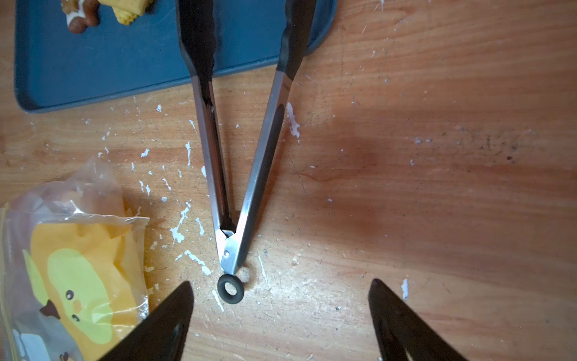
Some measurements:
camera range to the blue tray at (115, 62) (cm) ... 21.5
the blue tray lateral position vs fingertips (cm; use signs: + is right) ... -18.0
